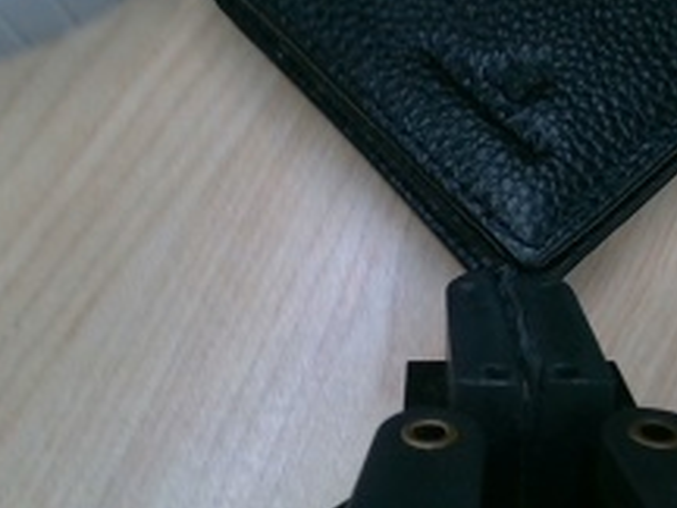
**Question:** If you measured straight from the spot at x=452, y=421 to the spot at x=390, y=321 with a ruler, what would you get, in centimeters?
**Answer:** Looks like 5 centimeters.

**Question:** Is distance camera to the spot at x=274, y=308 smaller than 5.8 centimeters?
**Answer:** No

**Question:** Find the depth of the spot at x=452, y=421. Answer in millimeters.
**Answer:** Its depth is about 73 millimeters.

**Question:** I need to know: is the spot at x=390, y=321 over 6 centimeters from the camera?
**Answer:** Yes

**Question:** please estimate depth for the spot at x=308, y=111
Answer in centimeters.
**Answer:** The camera is 14 centimeters from the spot at x=308, y=111.

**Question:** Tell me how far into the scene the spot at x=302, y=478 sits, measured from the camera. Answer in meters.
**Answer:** That's 0.12 meters.

